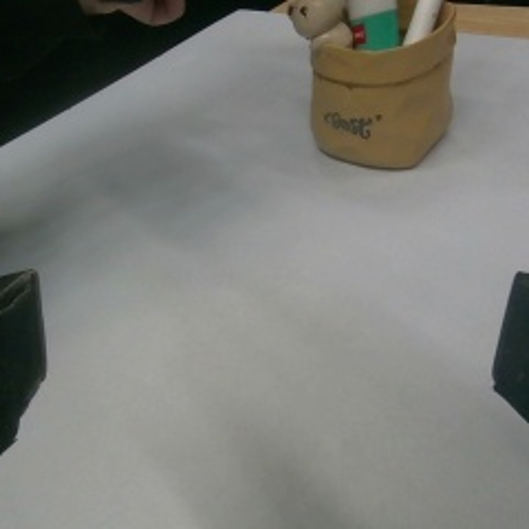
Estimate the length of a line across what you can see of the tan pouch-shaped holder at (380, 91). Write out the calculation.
Physical size ≈ 7.4 cm
Edges: (314, 84), (448, 84)
Apparent size = 448 - 314 = 134 px
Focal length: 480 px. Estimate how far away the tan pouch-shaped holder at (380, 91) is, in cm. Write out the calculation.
Distance from the camera = focal length * physical size / apparent size = 480 * 7.4 / 134 = 26.5 cm
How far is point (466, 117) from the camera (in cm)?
30.8
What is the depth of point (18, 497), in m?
0.208
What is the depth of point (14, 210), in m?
0.388
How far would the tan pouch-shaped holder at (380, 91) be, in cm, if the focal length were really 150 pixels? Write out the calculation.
Distance from the camera = focal length * physical size / apparent size = 150 * 7.4 / 134 = 8.3 cm
